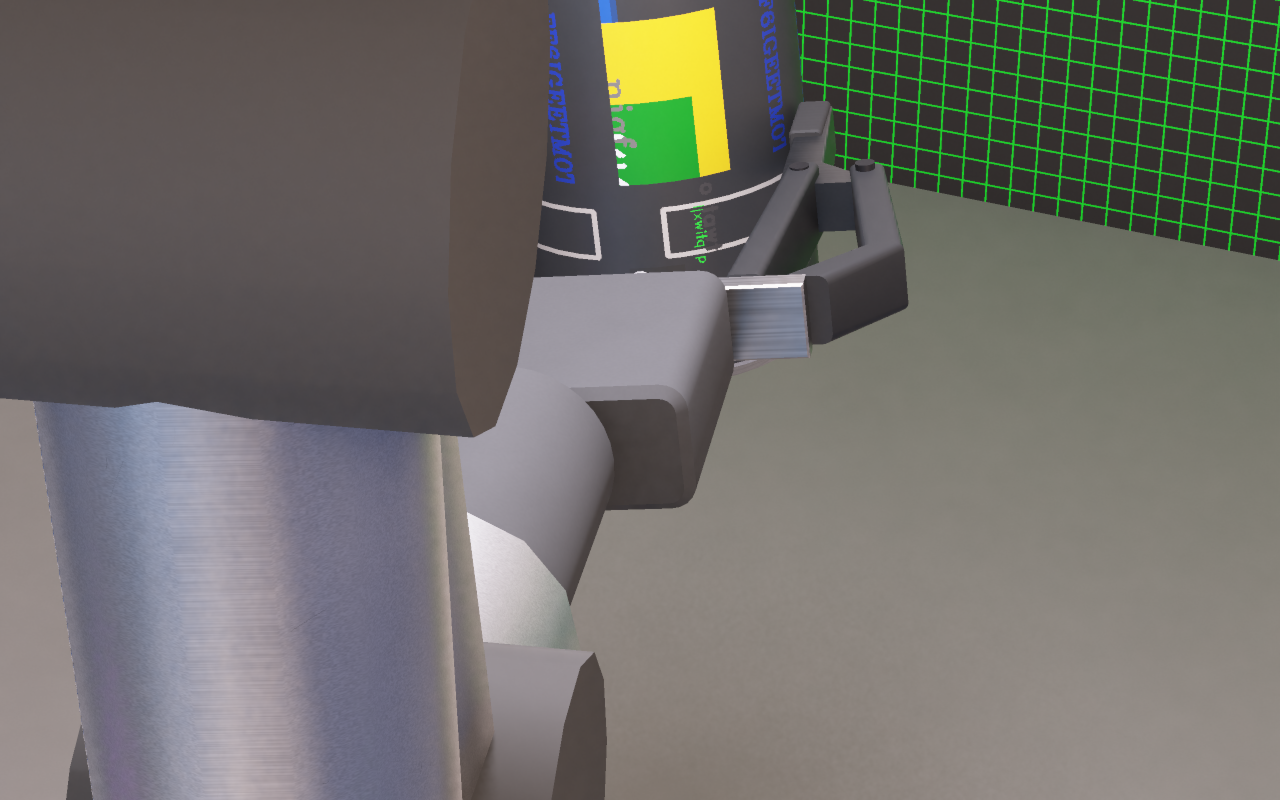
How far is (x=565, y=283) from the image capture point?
0.737 metres

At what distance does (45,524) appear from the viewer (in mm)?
1396

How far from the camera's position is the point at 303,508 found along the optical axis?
0.439m

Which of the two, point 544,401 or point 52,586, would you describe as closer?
point 544,401

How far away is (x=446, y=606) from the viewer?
478mm

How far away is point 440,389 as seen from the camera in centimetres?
41.0

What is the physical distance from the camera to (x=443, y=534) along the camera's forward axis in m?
0.471

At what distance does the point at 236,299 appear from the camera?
405 mm

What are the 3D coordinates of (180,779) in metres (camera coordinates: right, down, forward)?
(-0.061, 0.050, 0.467)

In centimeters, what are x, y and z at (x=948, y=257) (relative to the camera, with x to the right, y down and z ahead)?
(14.0, -6.5, 159.7)

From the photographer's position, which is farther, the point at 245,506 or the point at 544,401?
the point at 544,401

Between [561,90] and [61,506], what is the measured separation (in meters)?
0.389

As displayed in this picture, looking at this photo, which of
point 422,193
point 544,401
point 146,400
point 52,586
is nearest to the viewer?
point 422,193

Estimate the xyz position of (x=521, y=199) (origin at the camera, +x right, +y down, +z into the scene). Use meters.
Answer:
(-0.015, -0.025, 0.445)

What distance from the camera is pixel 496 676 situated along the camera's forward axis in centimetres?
54.3

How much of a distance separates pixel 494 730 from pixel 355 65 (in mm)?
162

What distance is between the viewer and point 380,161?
396 mm

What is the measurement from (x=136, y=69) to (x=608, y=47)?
0.421 m

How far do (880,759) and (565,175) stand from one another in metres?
0.477

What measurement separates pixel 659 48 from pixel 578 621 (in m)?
0.549

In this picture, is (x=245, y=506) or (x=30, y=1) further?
(x=245, y=506)

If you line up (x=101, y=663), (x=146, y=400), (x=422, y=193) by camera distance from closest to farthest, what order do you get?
(x=422, y=193) < (x=146, y=400) < (x=101, y=663)
